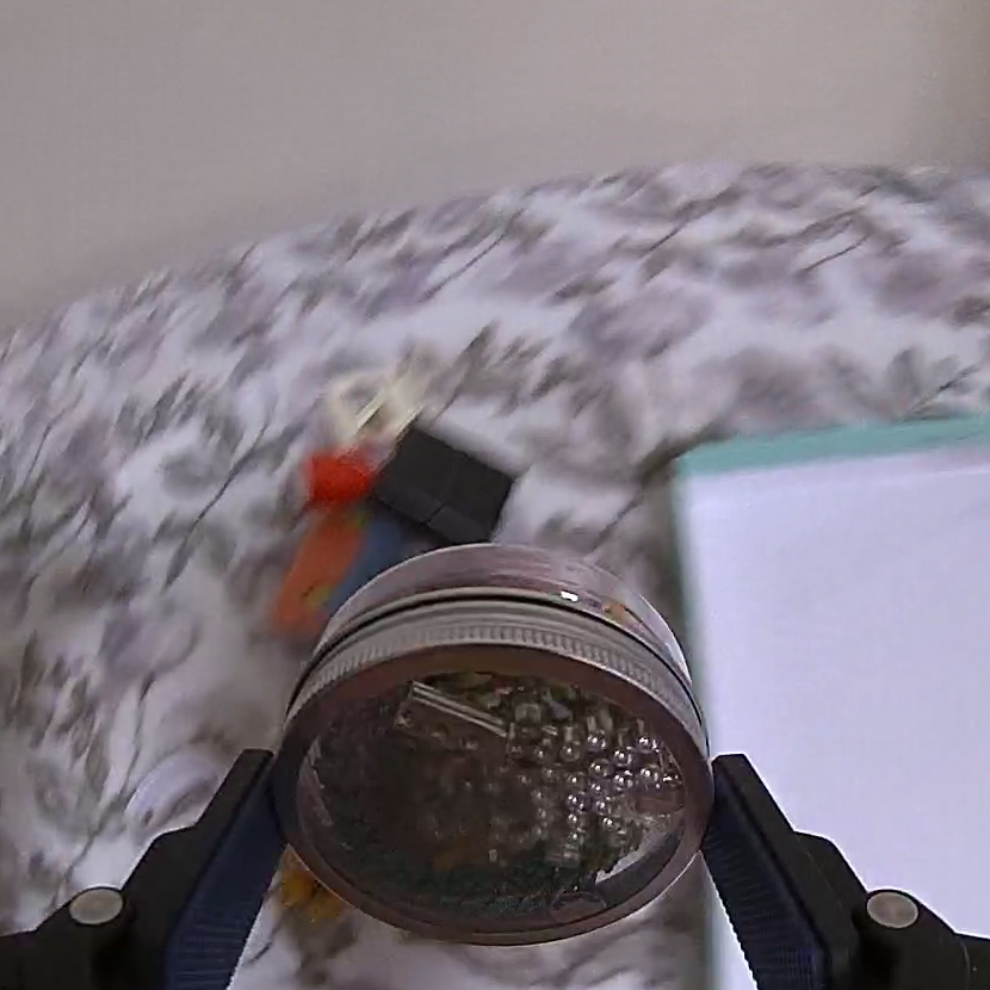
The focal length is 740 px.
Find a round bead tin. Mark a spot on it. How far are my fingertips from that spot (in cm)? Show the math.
Where the fingertips would meet: pixel (491, 768), depth ≈ 12.9 cm
Round bead tin: pixel (497, 777), depth ≈ 10.1 cm
Forward = object depth - fingertip depth = 10.1 - 12.9 = -2.8 cm
Right of the fingertips ≈ 0.1 cm
Down from the fingertips ≈ -0.7 cm
Straight-line distance = √(forward² + right² + down²) = √((-2.8)² + 0.1² + (-0.7)²) = 2.9 cm
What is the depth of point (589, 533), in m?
0.29
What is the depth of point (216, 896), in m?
0.08
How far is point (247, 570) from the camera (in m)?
0.33
